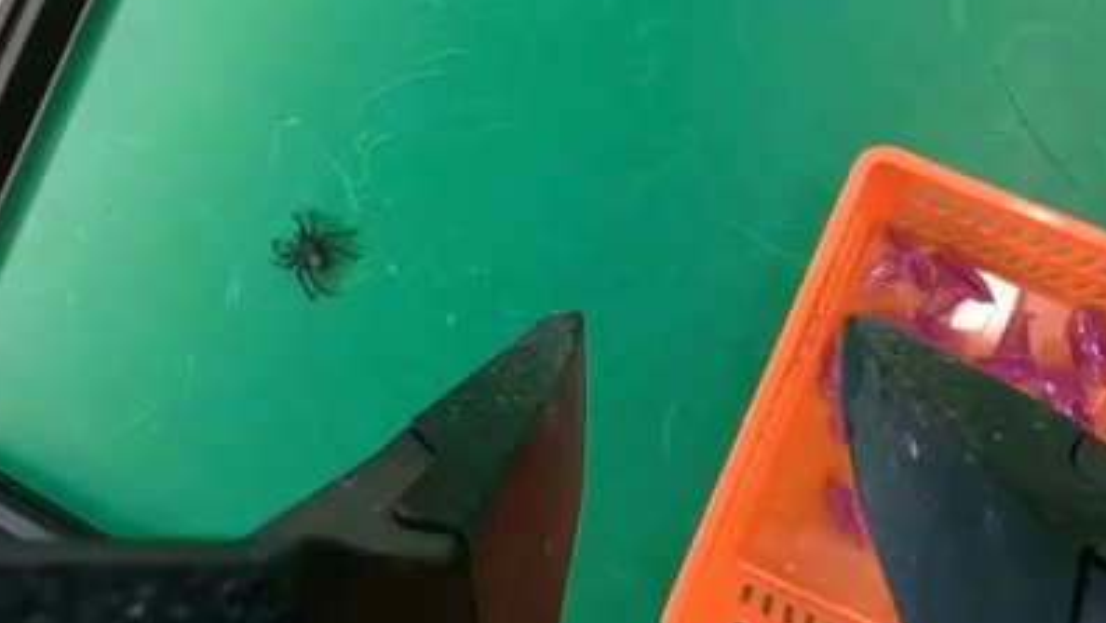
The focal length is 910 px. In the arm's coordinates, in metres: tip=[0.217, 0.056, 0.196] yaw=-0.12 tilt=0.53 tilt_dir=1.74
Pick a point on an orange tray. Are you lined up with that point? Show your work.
Orange tray: pixel (777, 618)
Where the gripper would land: (766, 343)
Offset right in the image ≈ 0.002 m
Offset up in the image ≈ -0.084 m
Image right, in the arm's axes = (cos(yaw), sin(yaw)) = (cos(-0.12), sin(-0.12)) = (0.993, -0.120)
Image up, in the arm's axes = (-sin(yaw), cos(yaw)) = (0.120, 0.993)
Move = offset right × image right + offset up × image up = 0.002 × (0.993, -0.120) + (-0.084) × (0.120, 0.993) = (-0.008, -0.084) m
New position = tip + move = (0.217, 0.056) + (-0.008, -0.084) = (0.209, -0.028) m
Length of the move = √((-0.008)² + (-0.084)²) = 0.084 m
Lined up (within 0.02 m)? 0.084 ≥ 0.02, so no
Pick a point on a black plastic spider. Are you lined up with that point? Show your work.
Black plastic spider: pixel (311, 255)
Where the gripper would land: (766, 343)
Offset right in the image ≈ -0.168 m
Offset up in the image ≈ 0.033 m
Image right, in the arm's axes = (cos(yaw), sin(yaw)) = (cos(-0.12), sin(-0.12)) = (0.993, -0.120)
Image up, in the arm's axes = (-sin(yaw), cos(yaw)) = (0.120, 0.993)
Move = offset right × image right + offset up × image up = -0.168 × (0.993, -0.120) + 0.033 × (0.120, 0.993) = (-0.163, 0.053) m
New position = tip + move = (0.217, 0.056) + (-0.163, 0.053) = (0.054, 0.109) m
Length of the move = √((-0.163)² + 0.053²) = 0.171 m
Lined up (within 0.02 m)? 0.171 ≥ 0.02, so no
